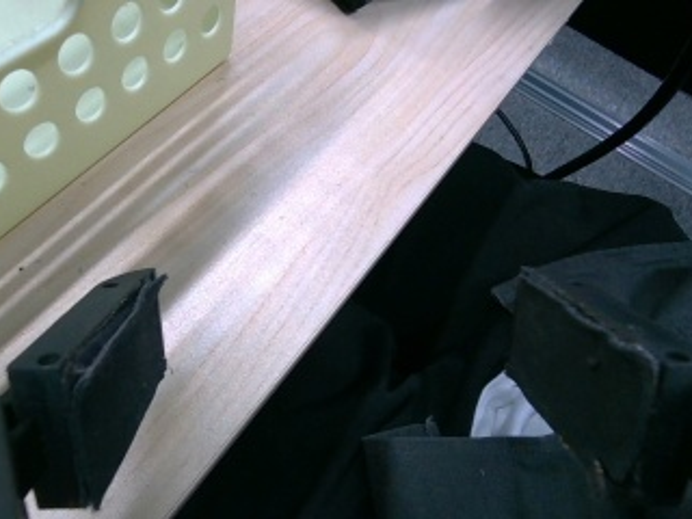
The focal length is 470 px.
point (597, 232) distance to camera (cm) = 29.3
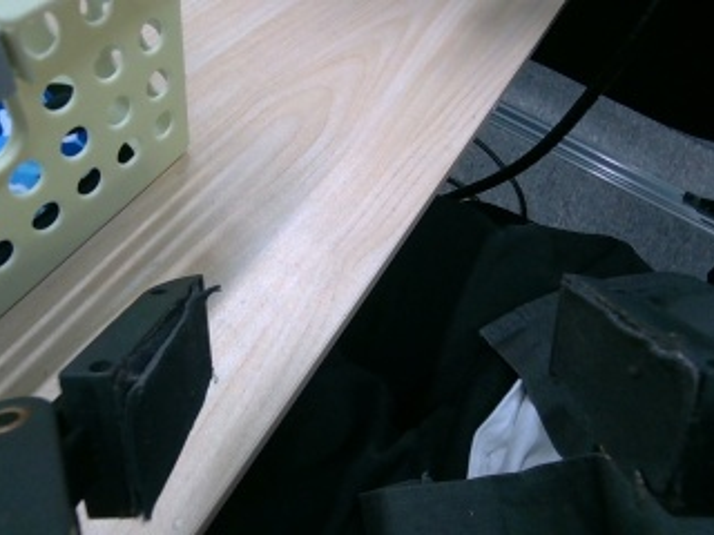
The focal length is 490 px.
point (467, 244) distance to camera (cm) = 31.2
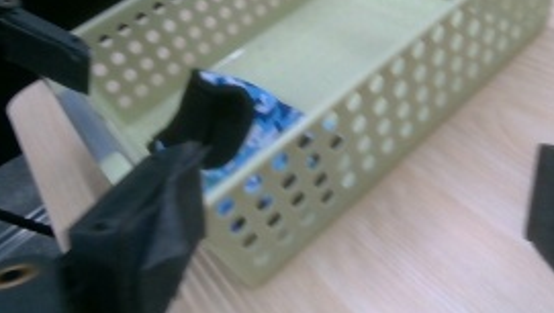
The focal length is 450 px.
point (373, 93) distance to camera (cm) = 20.8
